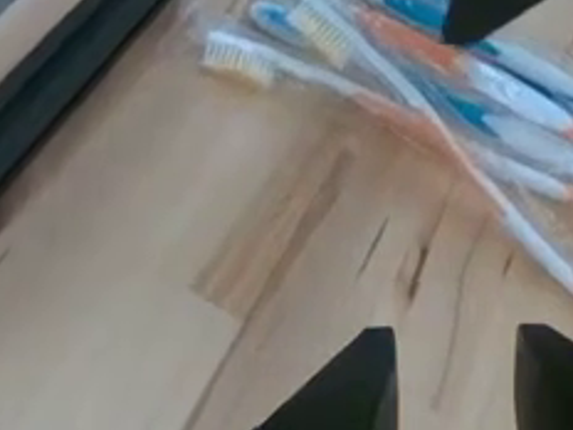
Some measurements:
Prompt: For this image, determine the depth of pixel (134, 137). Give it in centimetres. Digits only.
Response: 31.7

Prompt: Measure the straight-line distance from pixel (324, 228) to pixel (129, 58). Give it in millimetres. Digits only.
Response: 104

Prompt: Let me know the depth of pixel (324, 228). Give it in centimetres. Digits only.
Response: 32.2

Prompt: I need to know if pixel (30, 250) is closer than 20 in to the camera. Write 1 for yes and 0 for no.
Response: 1

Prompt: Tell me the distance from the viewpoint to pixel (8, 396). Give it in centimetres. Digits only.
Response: 26.4

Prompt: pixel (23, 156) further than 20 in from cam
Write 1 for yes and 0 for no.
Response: 0

